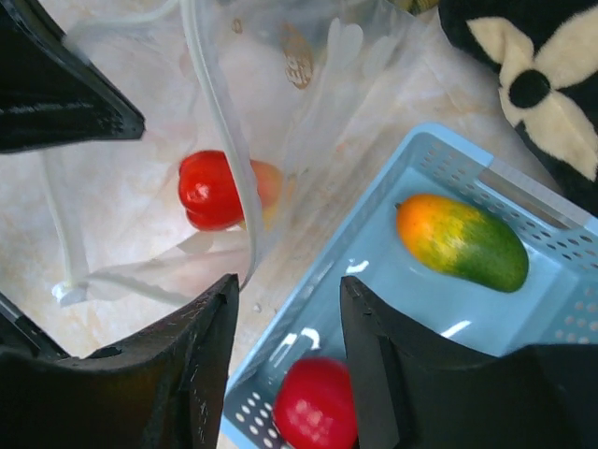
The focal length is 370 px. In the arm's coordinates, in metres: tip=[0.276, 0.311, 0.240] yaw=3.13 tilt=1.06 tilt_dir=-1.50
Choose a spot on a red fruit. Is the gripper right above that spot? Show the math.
Red fruit: at (314, 409)
Where the gripper would land: (325, 288)
Gap right in the image: about -0.004 m
Gap up in the image: about -0.093 m
Image right, in the arm's axes = (cos(yaw), sin(yaw)) = (cos(3.13), sin(3.13)) = (-1.000, 0.012)
Image up, in the arm's axes = (-sin(yaw), cos(yaw)) = (-0.012, -1.000)
Move = gap right * image right + gap up * image up = -0.004 * (-1.000, 0.012) + (-0.093) * (-0.012, -1.000) = (0.005, 0.093) m
Goal = tip + move = (0.276, 0.311) + (0.005, 0.093) = (0.281, 0.404) m
Length of the move = sqrt(0.005^2 + 0.093^2) = 0.093 m
Lined up (within 0.02 m)? 0.093 >= 0.02, so no
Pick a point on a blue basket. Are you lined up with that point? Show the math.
Blue basket: at (553, 309)
Where the gripper would land: (325, 288)
Gap right in the image: about 0.209 m
Gap up in the image: about -0.019 m
Image right, in the arm's axes = (cos(yaw), sin(yaw)) = (cos(3.13), sin(3.13)) = (-1.000, 0.012)
Image up, in the arm's axes = (-sin(yaw), cos(yaw)) = (-0.012, -1.000)
Move = gap right * image right + gap up * image up = 0.209 * (-1.000, 0.012) + (-0.019) * (-0.012, -1.000) = (-0.209, 0.022) m
Goal = tip + move = (0.276, 0.311) + (-0.209, 0.022) = (0.067, 0.333) m
Length of the move = sqrt((-0.209)^2 + 0.022^2) = 0.210 m
Lined up (within 0.02 m)? 0.210 >= 0.02, so no
